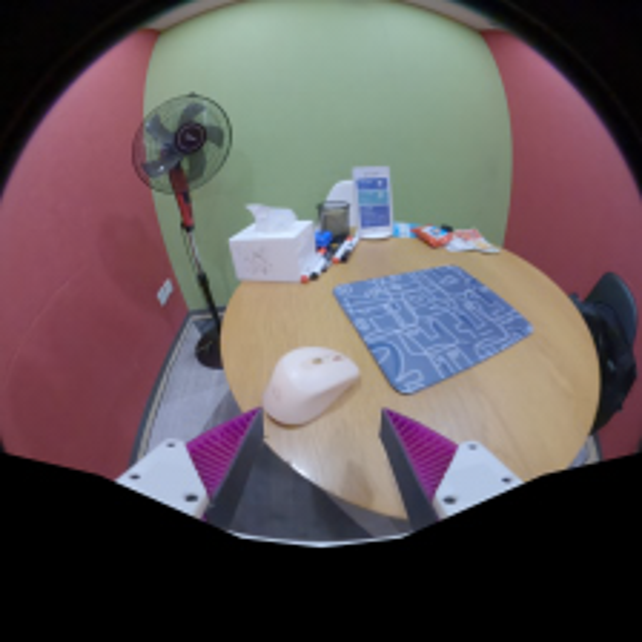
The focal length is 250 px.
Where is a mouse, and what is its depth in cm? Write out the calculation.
Location: (310, 385)
Edge pixels: (279, 359), (328, 408)
Size in the image = √((328 - 279)² + (408 - 359)²) = 69 px
Physical size ≈ 7.2 cm
Depth = focal length · physical size / size in the image = 250 · 7.2 / 69 = 26.1 cm
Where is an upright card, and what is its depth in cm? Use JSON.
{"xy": [374, 196], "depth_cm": 58.5}
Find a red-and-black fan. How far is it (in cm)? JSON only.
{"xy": [184, 139], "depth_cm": 61.0}
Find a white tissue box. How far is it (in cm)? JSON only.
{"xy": [270, 245], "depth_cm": 44.3}
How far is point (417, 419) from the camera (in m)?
0.234
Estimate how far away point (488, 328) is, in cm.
33.0
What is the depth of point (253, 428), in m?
0.133
